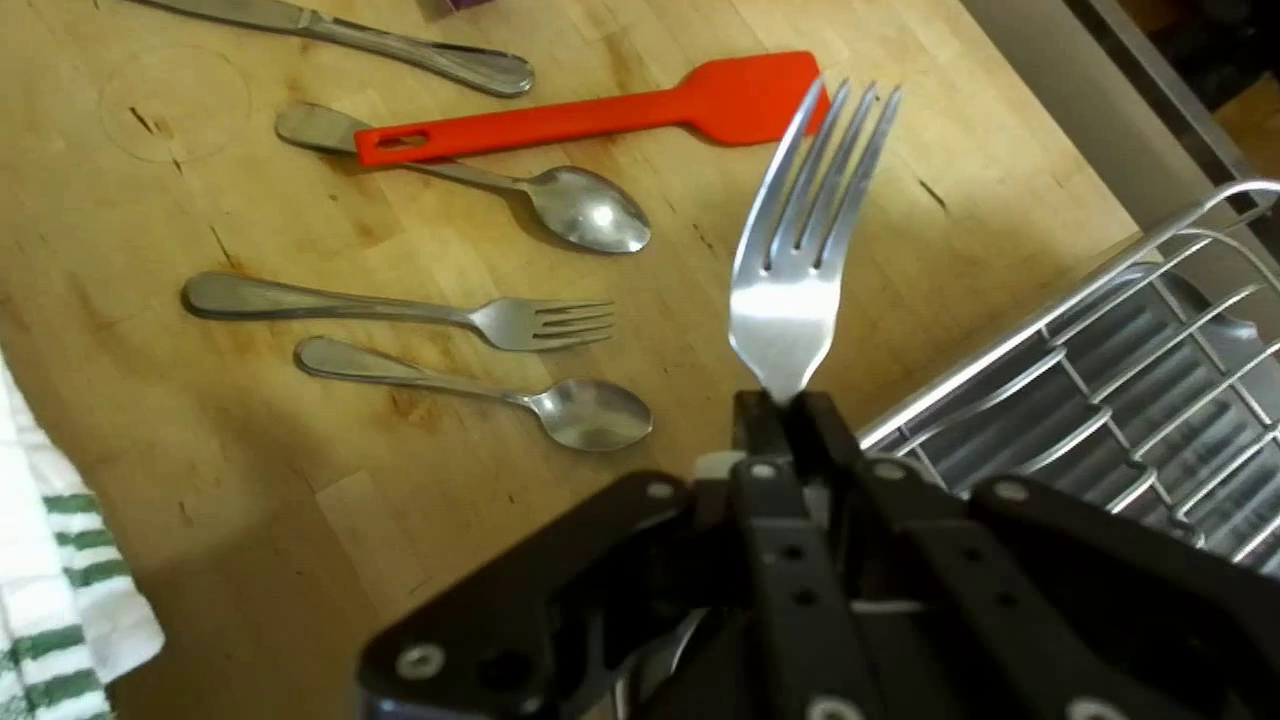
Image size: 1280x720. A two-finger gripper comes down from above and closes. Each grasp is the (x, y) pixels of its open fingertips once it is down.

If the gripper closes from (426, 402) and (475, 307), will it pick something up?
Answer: No

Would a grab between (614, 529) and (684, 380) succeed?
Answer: No

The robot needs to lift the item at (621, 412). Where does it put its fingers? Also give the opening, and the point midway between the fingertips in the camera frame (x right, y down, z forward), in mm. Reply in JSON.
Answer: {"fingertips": [[570, 462], [595, 371]], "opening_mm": 46, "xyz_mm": [-30, 26, 351]}

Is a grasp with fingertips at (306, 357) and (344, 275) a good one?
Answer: No

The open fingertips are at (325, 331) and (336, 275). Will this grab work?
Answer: No

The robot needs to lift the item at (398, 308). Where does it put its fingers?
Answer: [[405, 341], [415, 286]]

